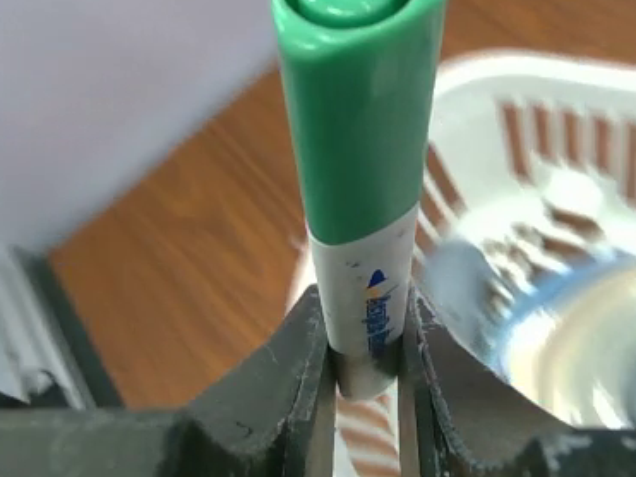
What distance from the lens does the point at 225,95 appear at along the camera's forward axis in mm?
790

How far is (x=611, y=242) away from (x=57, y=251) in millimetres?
586

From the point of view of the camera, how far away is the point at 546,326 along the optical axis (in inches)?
16.80

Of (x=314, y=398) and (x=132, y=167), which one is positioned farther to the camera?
(x=132, y=167)

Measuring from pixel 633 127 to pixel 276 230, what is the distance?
35.0 cm

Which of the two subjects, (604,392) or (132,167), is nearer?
(604,392)

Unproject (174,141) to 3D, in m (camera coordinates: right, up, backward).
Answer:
(-0.164, 0.112, -0.788)

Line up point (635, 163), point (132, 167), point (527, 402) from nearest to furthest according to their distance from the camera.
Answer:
point (527, 402) < point (635, 163) < point (132, 167)

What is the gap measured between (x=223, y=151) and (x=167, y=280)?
15.5cm

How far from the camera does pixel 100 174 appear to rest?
79.5 cm

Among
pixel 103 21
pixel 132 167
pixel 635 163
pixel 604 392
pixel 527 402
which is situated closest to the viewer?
pixel 527 402

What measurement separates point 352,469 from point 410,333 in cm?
30.7

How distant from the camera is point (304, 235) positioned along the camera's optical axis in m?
0.652

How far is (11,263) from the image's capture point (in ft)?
2.592

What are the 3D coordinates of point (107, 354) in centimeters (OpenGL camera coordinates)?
(-20.5, -11.3, -68.1)

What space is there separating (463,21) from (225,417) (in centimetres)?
68.8

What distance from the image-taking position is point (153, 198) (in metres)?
0.757

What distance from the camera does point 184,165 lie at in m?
0.762

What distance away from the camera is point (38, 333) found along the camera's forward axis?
2.380 feet

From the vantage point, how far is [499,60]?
0.449 meters

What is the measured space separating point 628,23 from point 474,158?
0.815 feet

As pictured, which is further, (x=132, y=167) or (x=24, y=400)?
(x=132, y=167)

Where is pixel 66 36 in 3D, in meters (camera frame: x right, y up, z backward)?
(-0.247, 0.198, -0.675)
